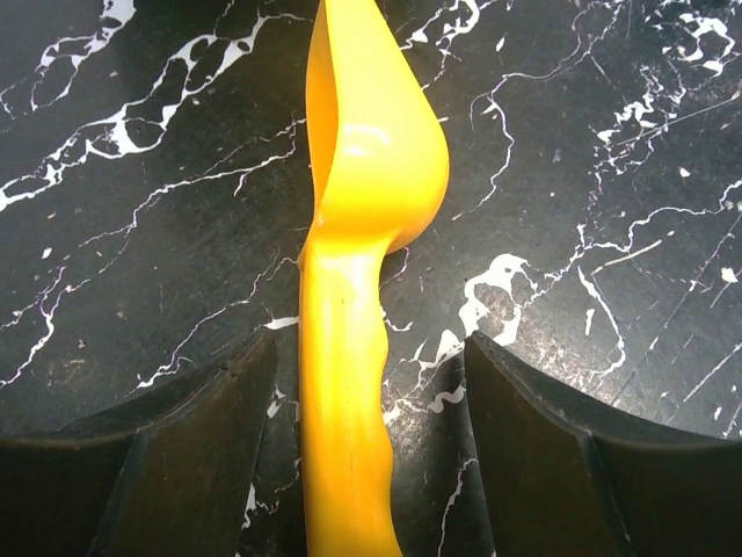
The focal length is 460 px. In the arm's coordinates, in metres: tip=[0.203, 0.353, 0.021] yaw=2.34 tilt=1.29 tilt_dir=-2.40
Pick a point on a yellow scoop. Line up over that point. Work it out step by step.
Yellow scoop: at (377, 142)
Going straight down, the gripper lands at: (367, 343)
Error right in the image ~ 0.001 m
Error up in the image ~ 0.041 m
Image right, in the arm's axes = (cos(yaw), sin(yaw)) = (cos(2.34), sin(2.34)) = (-0.696, 0.718)
Image up, in the arm's axes = (-sin(yaw), cos(yaw)) = (-0.718, -0.696)
Move = error right * image right + error up * image up = 0.001 * (-0.696, 0.718) + 0.041 * (-0.718, -0.696) = (-0.030, -0.028) m
Goal = tip + move = (0.203, 0.353) + (-0.030, -0.028) = (0.173, 0.325) m
Distance to move = sqrt((-0.030)**2 + (-0.028)**2) = 0.041 m
Lined up to begin with (within 0.02 m)? 0.041 >= 0.02, so no
